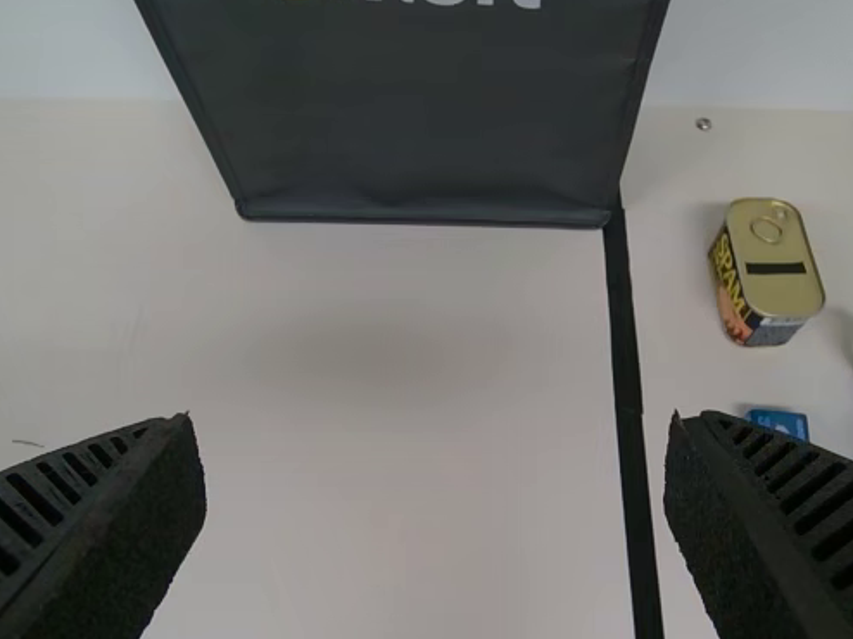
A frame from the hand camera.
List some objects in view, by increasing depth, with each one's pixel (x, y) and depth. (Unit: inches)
- small blue box: [795, 425]; 17.7 in
- spam can: [764, 272]; 18.5 in

